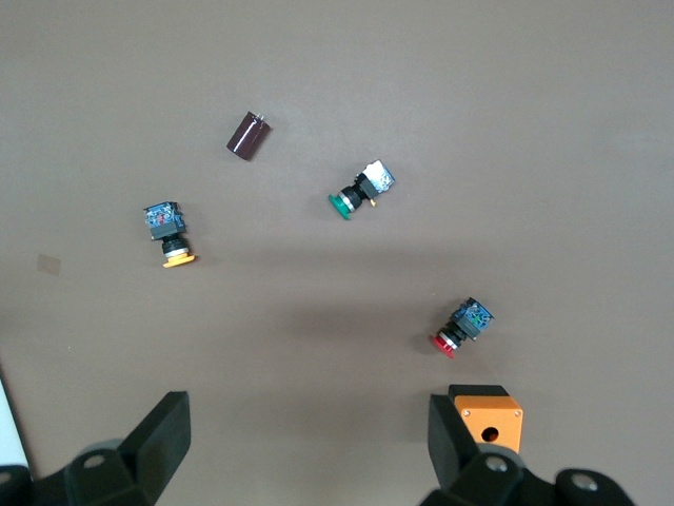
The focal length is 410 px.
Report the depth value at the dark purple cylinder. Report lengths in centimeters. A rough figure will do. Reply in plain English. Relative to the camera, the dark purple cylinder sits at a depth of 48 cm.
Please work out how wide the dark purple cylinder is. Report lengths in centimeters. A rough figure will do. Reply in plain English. The dark purple cylinder measures 3 cm across.
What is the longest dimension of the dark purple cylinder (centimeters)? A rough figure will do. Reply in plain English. Lengthwise, the dark purple cylinder comes in at around 5 cm.
